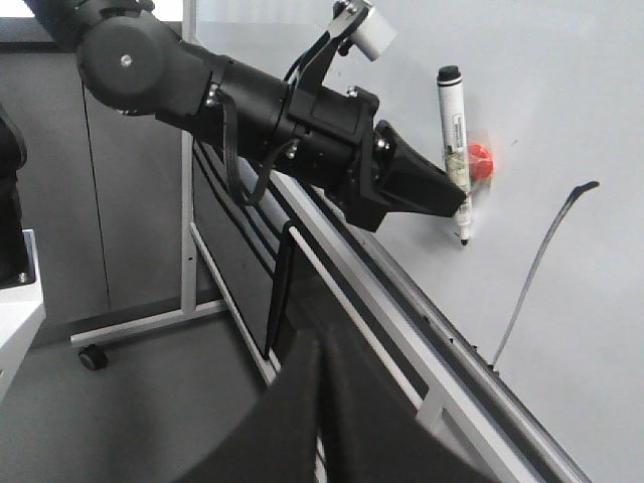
distance the surface at <69, 325> and the surface at <161, 365>
Measure in inches.
Answer:
9.4
How far back is the surface at <372, 273> relative to the surface at <350, 357>, as seen by the camera (inches)?
Answer:
15.9
camera to the surface at <204, 465> distance pls
Measure in inches.
Answer:
2.5
